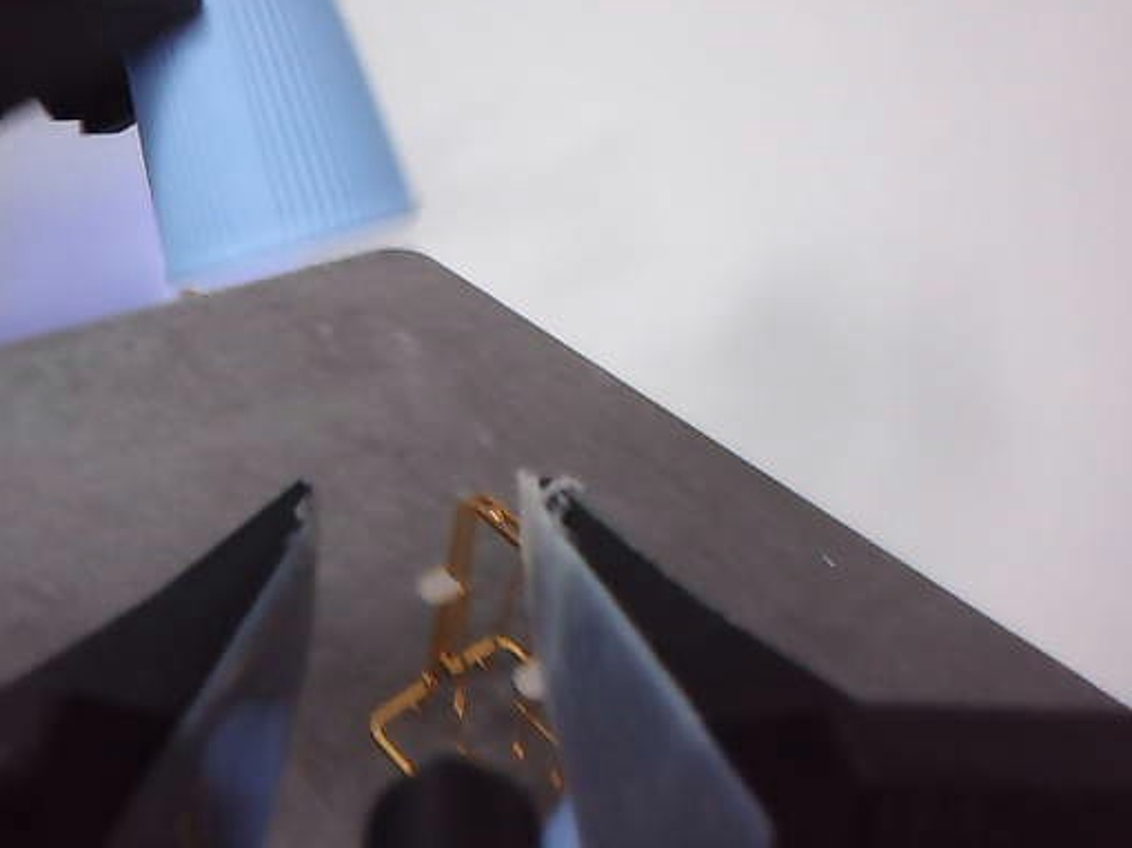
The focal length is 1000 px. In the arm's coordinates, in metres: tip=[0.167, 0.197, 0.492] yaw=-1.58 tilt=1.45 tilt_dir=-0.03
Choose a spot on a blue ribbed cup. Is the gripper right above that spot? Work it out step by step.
Blue ribbed cup: pixel (271, 160)
Going straight down, the gripper lands at: (368, 811)
Offset right in the picture ≈ -0.041 m
Offset up in the picture ≈ 0.143 m
Picture right, in the arm's axes = (cos(yaw), sin(yaw)) = (cos(-1.58), sin(-1.58)) = (-0.009, -1.000)
Picture up, in the arm's axes = (-sin(yaw), cos(yaw)) = (1.000, -0.009)
Move = offset right · picture right + offset up · picture up = -0.041 · (-0.009, -1.000) + 0.143 · (1.000, -0.009) = (0.143, 0.040) m
Goal = tip + move = (0.167, 0.197) + (0.143, 0.040) = (0.310, 0.237) m
Length of the move = √(0.143² + 0.040²) = 0.148 m
Lined up (within 0.02 m)? 0.148 ≥ 0.02, so no
